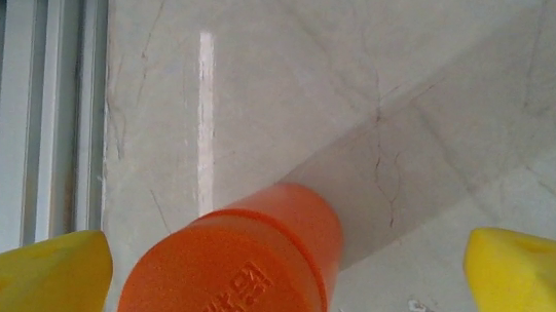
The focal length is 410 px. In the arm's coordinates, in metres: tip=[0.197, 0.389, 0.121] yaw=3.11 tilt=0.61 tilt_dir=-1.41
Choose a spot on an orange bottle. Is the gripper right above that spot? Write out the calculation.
Orange bottle: pixel (225, 284)
Going straight down, the gripper lands at: (296, 242)
Error right in the image ≈ -0.016 m
Error up in the image ≈ -0.009 m
Image right, in the arm's axes = (cos(yaw), sin(yaw)) = (cos(3.11), sin(3.11)) = (-1.000, 0.032)
Image up, in the arm's axes = (-sin(yaw), cos(yaw)) = (-0.032, -1.000)
Move = error right × image right + error up × image up = -0.016 × (-1.000, 0.032) + (-0.009) × (-0.032, -1.000) = (0.016, 0.008) m
Goal = tip + move = (0.197, 0.389) + (0.016, 0.008) = (0.213, 0.397) m
Length of the move = √(0.016² + 0.008²) = 0.018 m
Lined up (within 0.02 m)? 0.018 < 0.02, so yes
